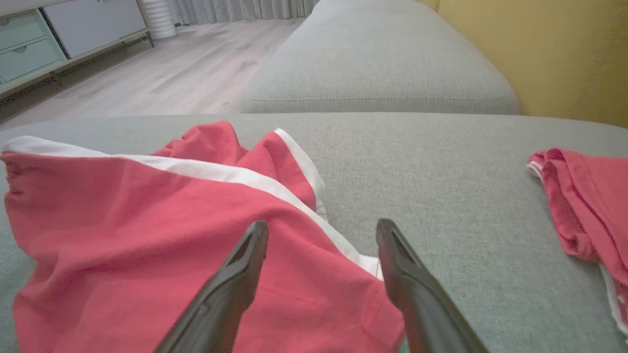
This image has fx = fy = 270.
2.7 m — is the spot at x=150, y=85 closer than that to the camera?
Answer:
Yep
Please compute the straight-line distance between the spot at x=18, y=306 and the spot at x=150, y=85.
Answer:
Straight-line distance, the spot at x=18, y=306 to the spot at x=150, y=85: 1.987 m.
Please compare the spot at x=250, y=18 and the spot at x=173, y=174 and say which is nearer to the camera.
Answer:
Between the spot at x=250, y=18 and the spot at x=173, y=174, the one that comes first in depth is the spot at x=173, y=174.
Find the distance between the spot at x=279, y=143 and the camera.
Answer:
The z-distance from the camera to the spot at x=279, y=143 is 0.191 m.
In terms of distance to the camera, which is greater: the spot at x=67, y=317 or the spot at x=605, y=200?
Answer:
Between the spot at x=67, y=317 and the spot at x=605, y=200, the object deeper in the scene is the spot at x=605, y=200.
Work out how far the spot at x=250, y=18 is from the spot at x=67, y=317.
Answer:
The spot at x=250, y=18 and the spot at x=67, y=317 sit about 3.966 m from each other.
Distance of the spot at x=18, y=306 from the lens?
Answer:
Seen from the camera, the spot at x=18, y=306 lies at a depth of 0.142 m.
Using depth, how far is the spot at x=605, y=200 from the spot at x=279, y=143?
Answer:
The spot at x=605, y=200 and the spot at x=279, y=143 are 0.223 m apart.
